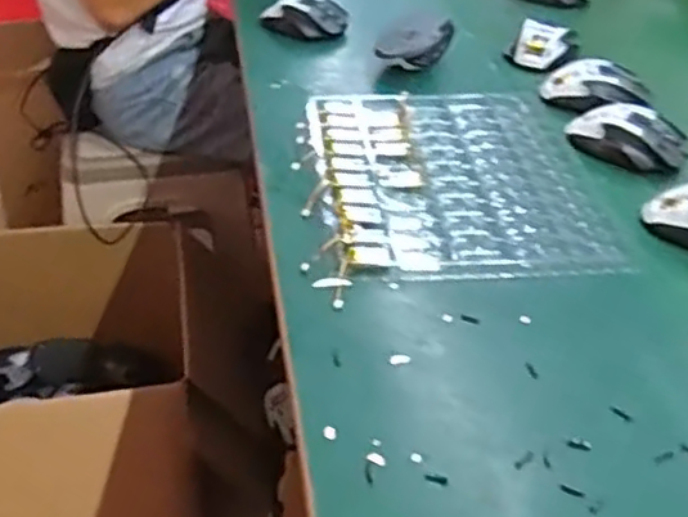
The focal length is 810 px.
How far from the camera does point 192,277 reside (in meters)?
1.29

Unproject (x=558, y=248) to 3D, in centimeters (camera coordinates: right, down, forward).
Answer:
(17.7, -0.8, 68.0)

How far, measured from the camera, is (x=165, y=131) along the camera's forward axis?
127.9 cm

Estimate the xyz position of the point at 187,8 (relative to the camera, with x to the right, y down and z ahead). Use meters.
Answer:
(-0.254, -0.406, 1.286)

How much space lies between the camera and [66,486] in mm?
985

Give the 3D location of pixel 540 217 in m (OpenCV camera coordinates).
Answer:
(0.170, -0.035, 0.711)

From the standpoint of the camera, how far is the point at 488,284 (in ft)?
2.12

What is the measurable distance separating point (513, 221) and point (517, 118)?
193mm

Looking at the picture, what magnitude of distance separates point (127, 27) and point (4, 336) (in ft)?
1.89

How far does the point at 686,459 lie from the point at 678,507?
3.9 cm

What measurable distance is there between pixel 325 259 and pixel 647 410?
25.5cm

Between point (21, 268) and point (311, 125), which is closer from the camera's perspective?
point (311, 125)

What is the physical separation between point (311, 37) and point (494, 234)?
0.45 m

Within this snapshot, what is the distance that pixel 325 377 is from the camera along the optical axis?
0.55 meters

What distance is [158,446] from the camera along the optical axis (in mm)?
1021

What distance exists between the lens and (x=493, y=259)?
0.67 metres

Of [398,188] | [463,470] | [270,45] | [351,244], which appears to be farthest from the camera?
[270,45]

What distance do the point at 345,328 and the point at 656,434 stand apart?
216 millimetres

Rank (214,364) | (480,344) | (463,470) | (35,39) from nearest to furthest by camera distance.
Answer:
(463,470) → (480,344) → (214,364) → (35,39)

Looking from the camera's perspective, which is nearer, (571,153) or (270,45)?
(571,153)

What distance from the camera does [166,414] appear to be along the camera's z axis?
1.01 meters

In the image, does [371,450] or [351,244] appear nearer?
[371,450]

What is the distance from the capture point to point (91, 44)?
3.957 feet
